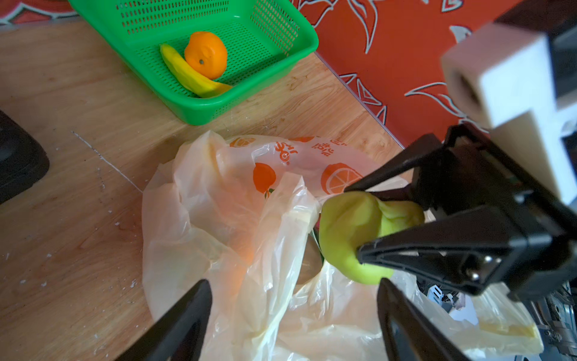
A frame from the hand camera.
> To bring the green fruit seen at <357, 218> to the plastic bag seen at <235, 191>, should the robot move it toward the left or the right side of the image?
left
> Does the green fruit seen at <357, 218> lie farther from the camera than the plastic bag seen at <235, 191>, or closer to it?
closer
